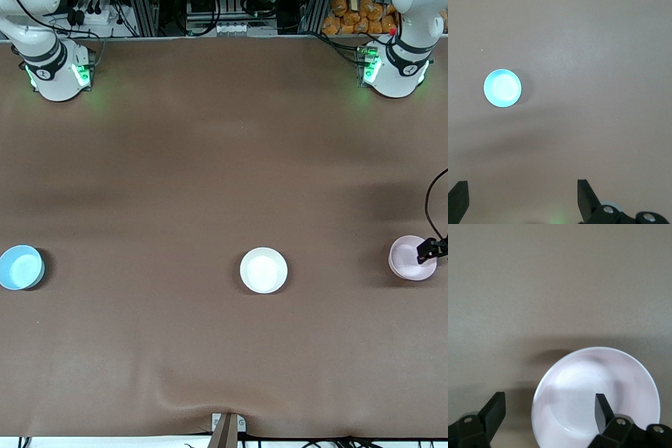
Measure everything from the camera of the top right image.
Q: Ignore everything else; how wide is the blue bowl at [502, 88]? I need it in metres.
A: 0.121 m, roughly.
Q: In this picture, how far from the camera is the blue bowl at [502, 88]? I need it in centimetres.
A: Its depth is about 60.9 cm.
